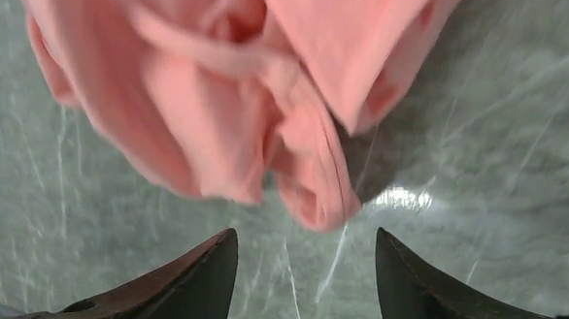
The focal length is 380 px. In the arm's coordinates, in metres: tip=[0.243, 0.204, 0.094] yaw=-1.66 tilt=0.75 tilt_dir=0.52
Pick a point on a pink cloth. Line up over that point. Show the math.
Pink cloth: pixel (210, 68)
Going straight down, the gripper lands at: (352, 208)
Gap right in the picture ≈ -0.055 m
Gap up in the picture ≈ 0.065 m
Picture right, in the arm's axes = (cos(yaw), sin(yaw)) = (cos(-1.66), sin(-1.66)) = (-0.089, -0.996)
Picture up, in the arm's axes = (-sin(yaw), cos(yaw)) = (0.996, -0.089)
Move = gap right × picture right + gap up × picture up = -0.055 × (-0.089, -0.996) + 0.065 × (0.996, -0.089) = (0.070, 0.049) m
New position = tip + move = (0.243, 0.204) + (0.070, 0.049) = (0.313, 0.253) m
Distance to move = √(0.070² + 0.049²) = 0.085 m
Lined up before moving (within 0.02 m)? 0.085 ≥ 0.02, so no
